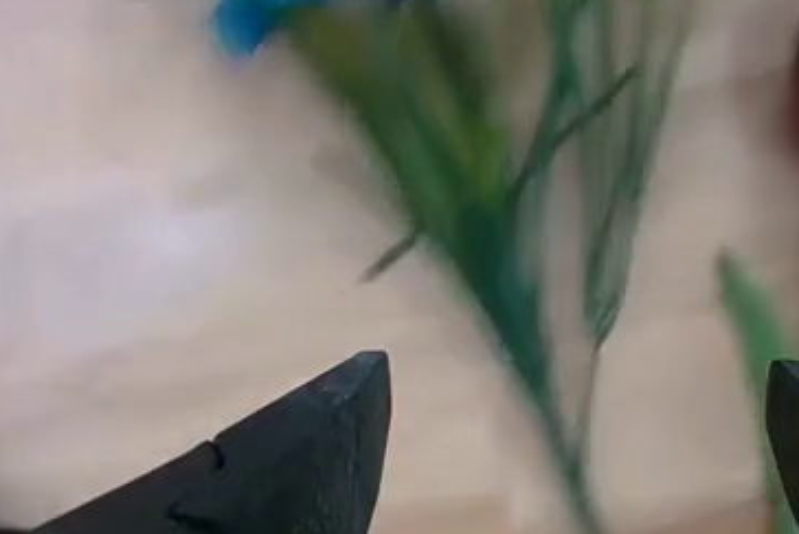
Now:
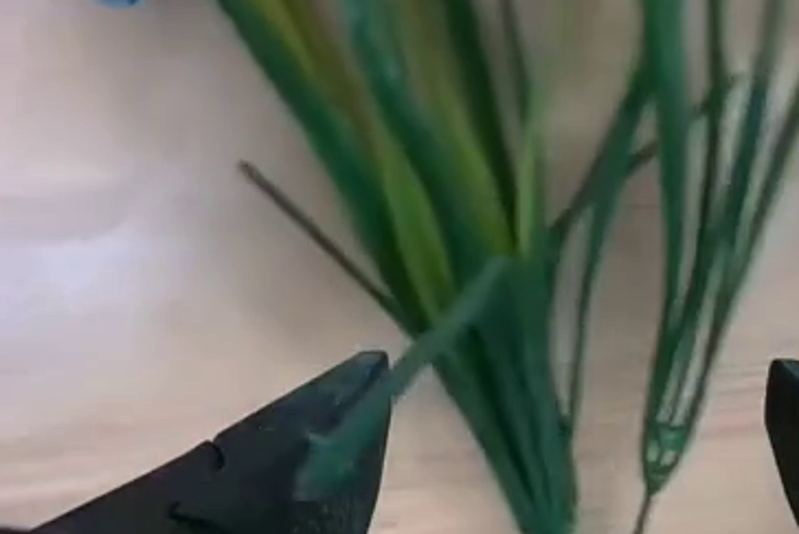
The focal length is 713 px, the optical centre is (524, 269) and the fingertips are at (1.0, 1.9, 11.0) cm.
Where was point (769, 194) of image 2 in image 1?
[657, 145]
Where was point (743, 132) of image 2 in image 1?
[631, 108]
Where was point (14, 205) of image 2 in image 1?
[173, 189]
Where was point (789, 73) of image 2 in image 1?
[662, 66]
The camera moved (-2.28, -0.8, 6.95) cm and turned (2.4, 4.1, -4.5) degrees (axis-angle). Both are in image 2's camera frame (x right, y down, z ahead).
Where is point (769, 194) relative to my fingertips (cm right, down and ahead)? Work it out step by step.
Same point in image 1: (657, 145)
Lens distortion: small
With the camera's turn undone = (657, 145) rotated by (-2.4, -4.1, 4.5) degrees = (612, 185)
Disparity in x = 612 − 769 = -157 px
Pixels from centre = 612 − 524 = 88 px
Depth = (focal length × move right − pixels from centre × move ahead) ÷ disparity = (713 × (-2.28) − 88 × 6.95) ÷ (-157) = (-1625.64 − 611.6) ÷ (-157) = -2237.24 ÷ (-157) = 14.2 cm
Right of the camera = (x − centre x) × depth ÷ focal length = (769 − 524) × 14.2 ÷ 713 = 4.9 cm
Down from the camera = (y − centre y) × depth ÷ focal length = (194 − 269) × 14.2 ÷ 713 = -1.5 cm
From the fingertips = (right, down, depth) − fingertips = (4.9, -1.5, 14.2) − (1.0, 1.9, 11.0) = (3.9, -3.4, 3.2) cm
Between the fingers? no
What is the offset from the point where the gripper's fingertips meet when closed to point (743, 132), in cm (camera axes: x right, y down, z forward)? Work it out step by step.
Same point in image 1: (631, 108)
Lens distortion: small
With the camera's turn undone = (631, 108) rotated by (-2.4, -4.1, 4.5) degrees = (590, 147)
Disparity in x = 590 − 743 = -153 px
Pixels from centre = 590 − 524 = 66 px
Depth = (focal length × move right − pixels from centre × move ahead) ÷ disparity = (713 × (-2.28) − 66 × 6.95) ÷ (-153) = (-1625.64 − 458.7) ÷ (-153) = -2084.34 ÷ (-153) = 13.6 cm
Right of the camera = (x − centre x) × depth ÷ focal length = (743 − 524) × 13.6 ÷ 713 = 4.2 cm
Down from the camera = (y − centre y) × depth ÷ focal length = (132 − 269) × 13.6 ÷ 713 = -2.6 cm
From the fingertips = (right, down, depth) − fingertips = (4.2, -2.6, 13.6) − (1.0, 1.9, 11.0) = (3.2, -4.5, 2.6) cm
Between the fingers? no
